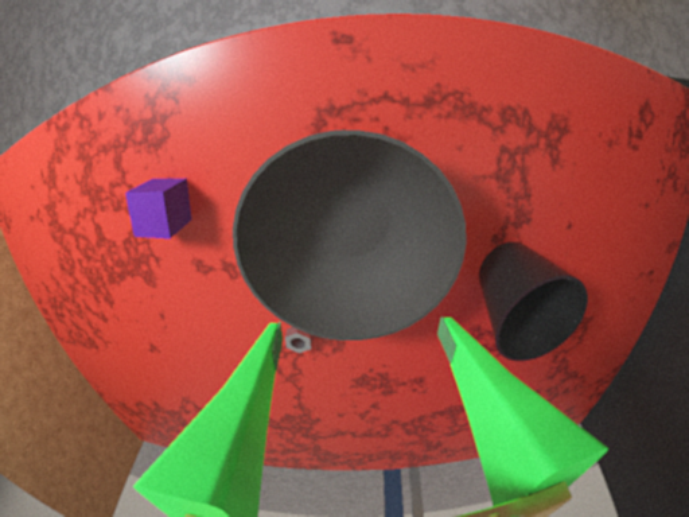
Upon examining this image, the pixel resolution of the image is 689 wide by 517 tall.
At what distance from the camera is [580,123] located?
0.620ft

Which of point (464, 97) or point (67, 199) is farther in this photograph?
point (67, 199)

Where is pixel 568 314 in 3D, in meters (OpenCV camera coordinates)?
(0.193, 0.048, 0.207)

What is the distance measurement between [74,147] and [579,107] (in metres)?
0.49

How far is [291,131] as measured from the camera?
0.694 feet

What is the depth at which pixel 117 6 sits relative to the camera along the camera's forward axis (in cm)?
59.8

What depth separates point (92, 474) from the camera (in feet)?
1.15

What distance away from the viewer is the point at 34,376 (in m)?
0.30

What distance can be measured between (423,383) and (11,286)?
26.27 inches

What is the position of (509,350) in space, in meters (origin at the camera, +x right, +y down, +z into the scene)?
(0.138, 0.077, 0.218)

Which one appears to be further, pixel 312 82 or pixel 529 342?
pixel 529 342

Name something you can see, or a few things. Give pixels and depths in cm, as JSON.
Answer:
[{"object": "cup", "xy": [537, 310], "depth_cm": 24.0}, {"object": "cube", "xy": [159, 208], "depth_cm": 20.2}, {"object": "bowl", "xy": [349, 234], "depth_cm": 24.8}, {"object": "nut", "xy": [298, 342], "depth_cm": 31.0}]

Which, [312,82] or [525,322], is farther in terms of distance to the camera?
[525,322]

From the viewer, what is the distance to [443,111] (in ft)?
0.65

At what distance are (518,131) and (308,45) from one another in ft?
0.57

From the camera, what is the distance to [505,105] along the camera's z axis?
0.629 feet

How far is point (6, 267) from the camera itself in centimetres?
26.9

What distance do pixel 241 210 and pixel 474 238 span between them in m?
0.19
